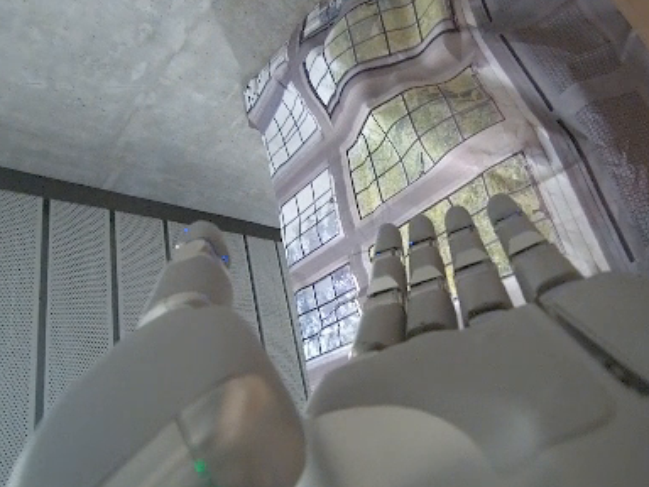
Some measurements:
Question: Could you check which is nearer to the camera, point 523,134 or point 350,185?
Answer: Point 523,134 sits closer.

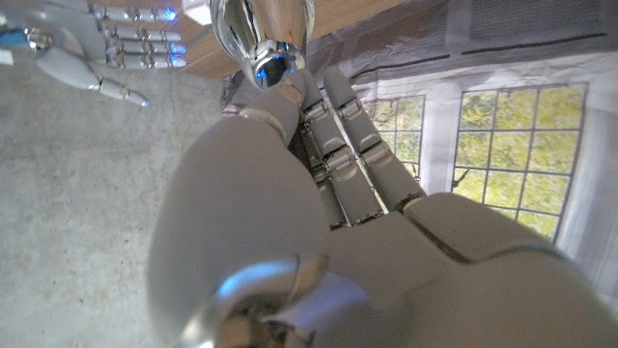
Question: Could you check which is nearer to the camera, point 76,300 or point 399,60?
Answer: Point 399,60 sits closer.

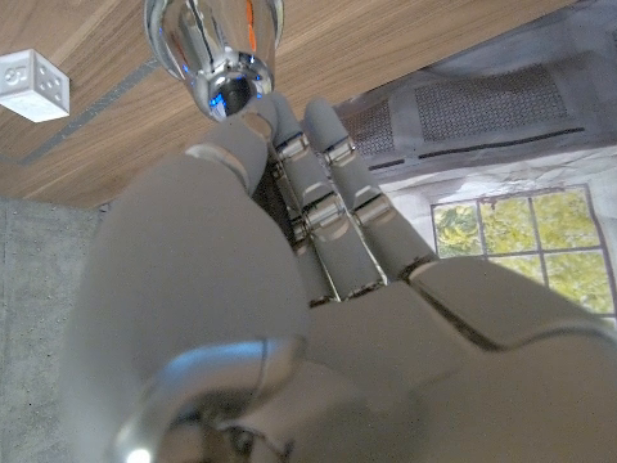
Question: Could you check which is nearer to the camera, point 595,179 or point 35,140?
Answer: Point 595,179 sits closer.

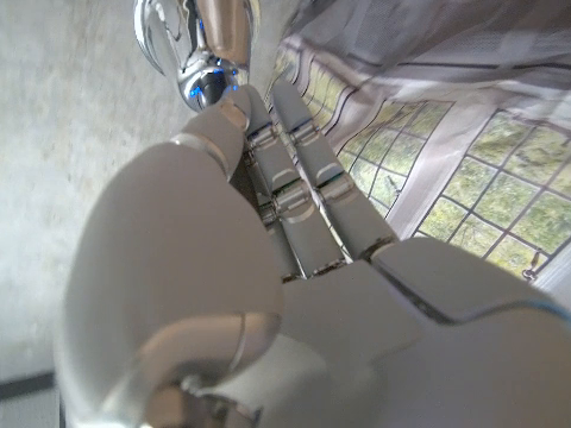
Question: Could you check which is nearer to the camera, point 0,392 or point 91,149?
Answer: Point 91,149 sits closer.

